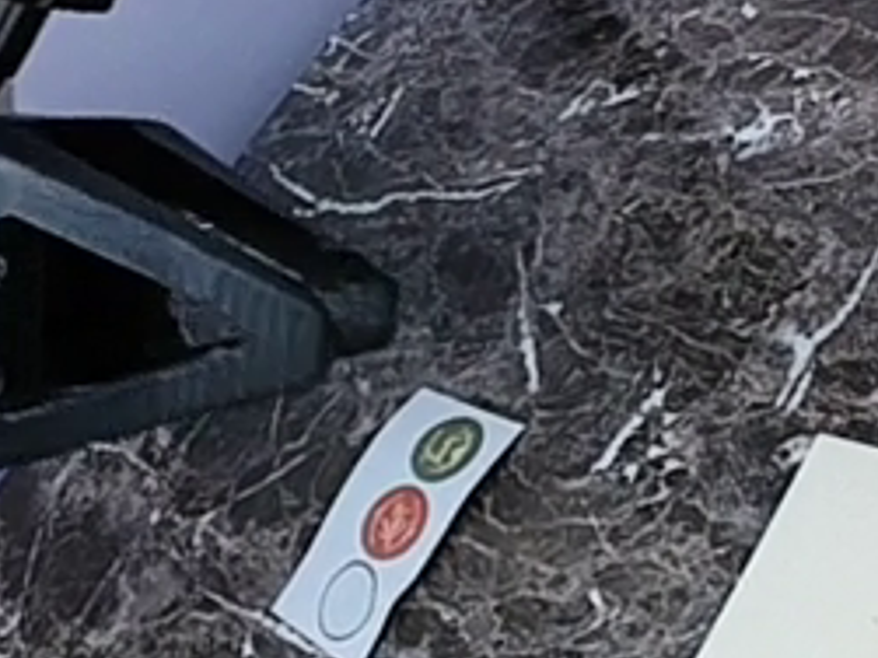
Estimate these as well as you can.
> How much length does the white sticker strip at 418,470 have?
That's around 4.4 inches.
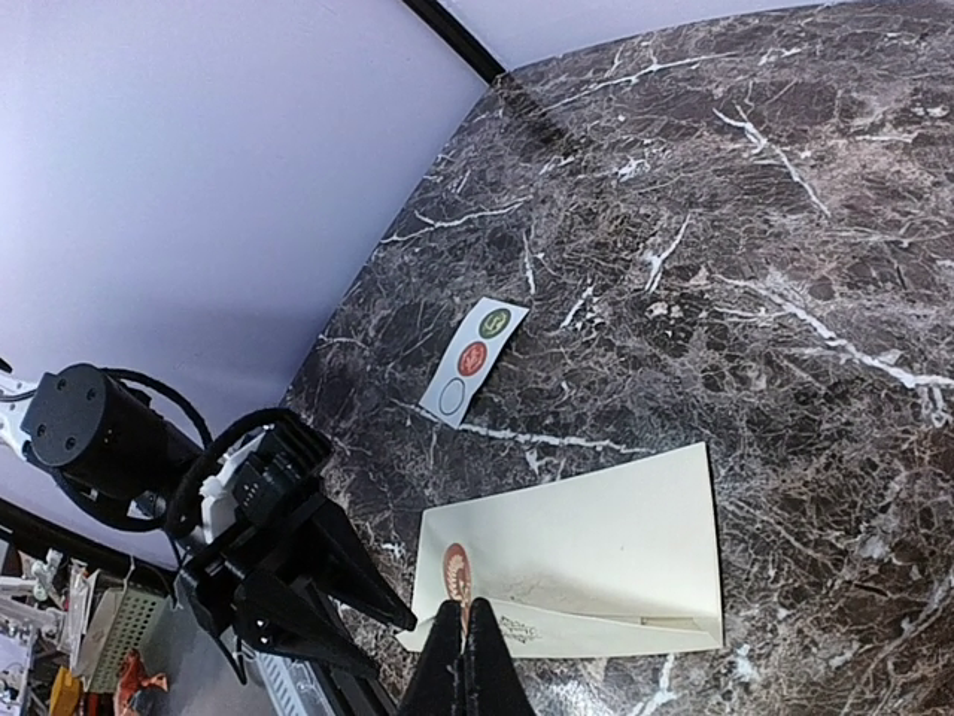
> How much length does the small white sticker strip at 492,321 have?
That's around 4.4 inches.
